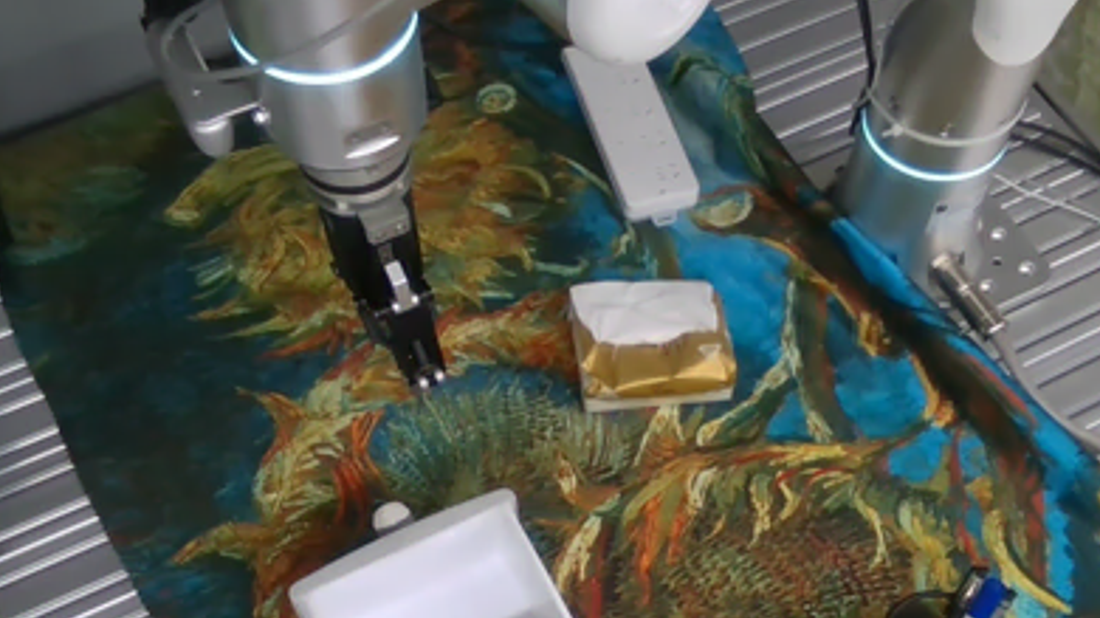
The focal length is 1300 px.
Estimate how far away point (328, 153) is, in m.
0.730
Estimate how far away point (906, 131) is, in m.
1.049
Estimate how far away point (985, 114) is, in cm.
101.4
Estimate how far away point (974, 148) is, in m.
1.049
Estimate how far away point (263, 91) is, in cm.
70.2
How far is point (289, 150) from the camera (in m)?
0.738
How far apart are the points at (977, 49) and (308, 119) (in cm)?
51.4
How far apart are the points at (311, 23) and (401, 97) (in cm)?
8.5
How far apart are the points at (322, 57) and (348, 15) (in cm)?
2.9
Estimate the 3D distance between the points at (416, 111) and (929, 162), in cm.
49.5
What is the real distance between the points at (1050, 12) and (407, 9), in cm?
49.9
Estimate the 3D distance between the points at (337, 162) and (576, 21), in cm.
17.9
